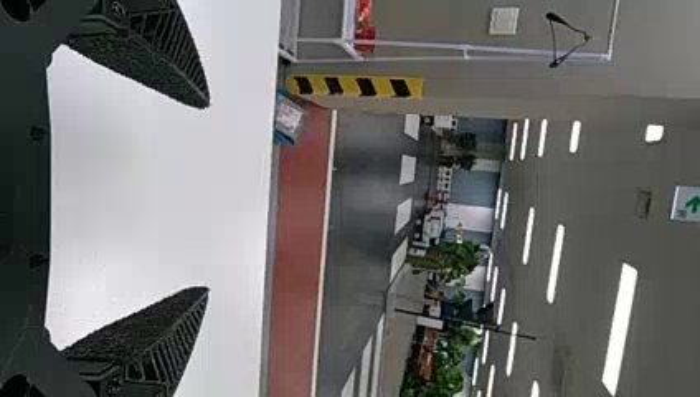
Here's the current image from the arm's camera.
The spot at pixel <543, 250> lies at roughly 669.2 centimetres from the camera.
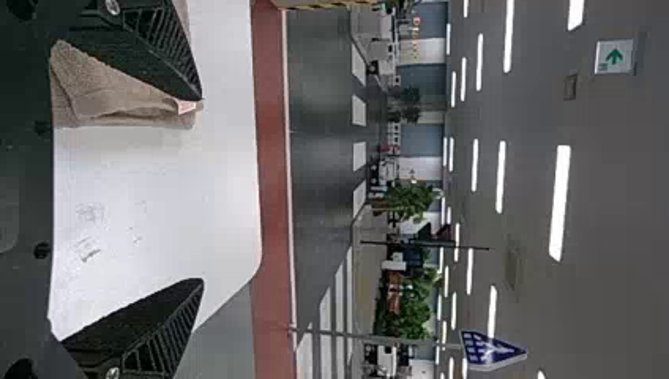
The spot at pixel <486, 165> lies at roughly 723.8 centimetres from the camera.
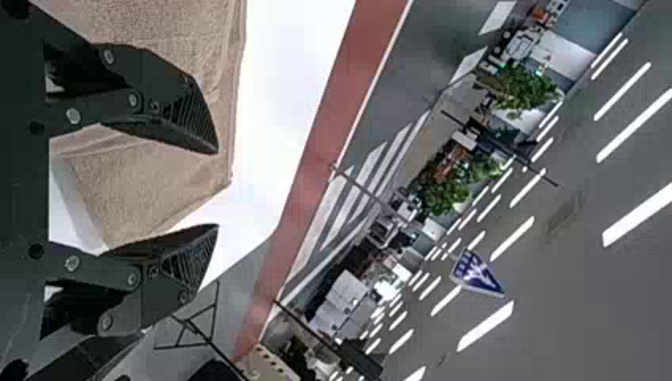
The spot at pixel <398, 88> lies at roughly 397.2 centimetres from the camera.
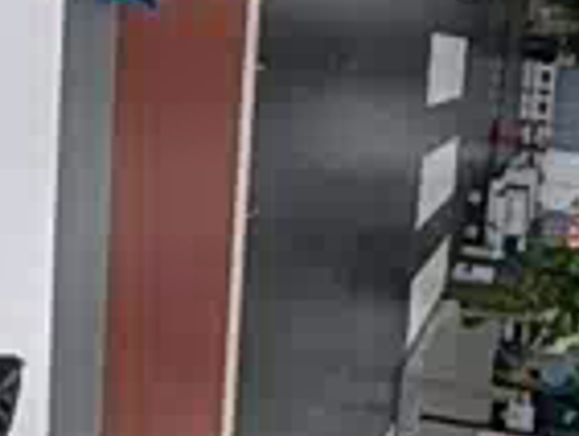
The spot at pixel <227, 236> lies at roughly 317.4 centimetres from the camera.
